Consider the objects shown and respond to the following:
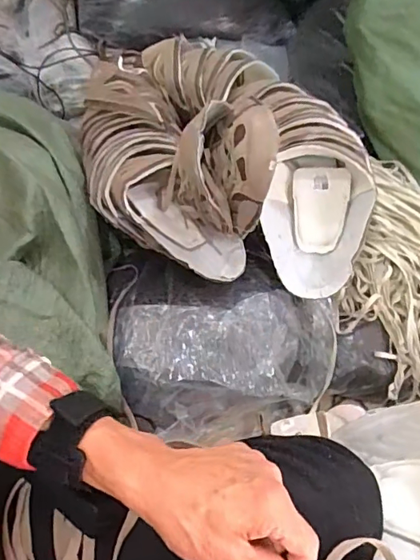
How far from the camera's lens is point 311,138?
0.73 metres

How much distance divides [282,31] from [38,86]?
550 mm

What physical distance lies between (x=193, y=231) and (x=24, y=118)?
1.133ft

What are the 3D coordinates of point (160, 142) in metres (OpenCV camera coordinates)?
(-0.075, -0.209, 0.763)

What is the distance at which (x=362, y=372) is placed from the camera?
0.79m

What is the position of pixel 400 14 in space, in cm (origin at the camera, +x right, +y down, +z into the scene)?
(28.8, -40.1, 74.8)

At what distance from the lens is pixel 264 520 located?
27.1 cm

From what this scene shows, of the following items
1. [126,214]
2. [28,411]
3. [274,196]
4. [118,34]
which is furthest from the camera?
[118,34]

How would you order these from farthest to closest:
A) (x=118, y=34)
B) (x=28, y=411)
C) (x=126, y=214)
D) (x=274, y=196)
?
1. (x=118, y=34)
2. (x=274, y=196)
3. (x=126, y=214)
4. (x=28, y=411)

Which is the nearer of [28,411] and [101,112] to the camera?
[28,411]

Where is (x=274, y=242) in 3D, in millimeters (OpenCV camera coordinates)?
(99, -57, 748)

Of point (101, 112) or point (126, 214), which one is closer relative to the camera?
point (126, 214)

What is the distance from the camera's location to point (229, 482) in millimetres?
281

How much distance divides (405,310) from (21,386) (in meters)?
0.65

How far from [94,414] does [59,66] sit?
3.085ft

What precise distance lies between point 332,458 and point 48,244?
1.647 feet

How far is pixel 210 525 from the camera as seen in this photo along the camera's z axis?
0.27 m

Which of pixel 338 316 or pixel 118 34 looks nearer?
pixel 338 316

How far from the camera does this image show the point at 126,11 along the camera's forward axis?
1089 millimetres

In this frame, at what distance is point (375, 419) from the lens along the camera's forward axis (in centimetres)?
45.3

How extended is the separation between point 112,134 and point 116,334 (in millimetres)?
322

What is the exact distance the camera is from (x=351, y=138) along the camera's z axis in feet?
2.41

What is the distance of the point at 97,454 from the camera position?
0.29 metres
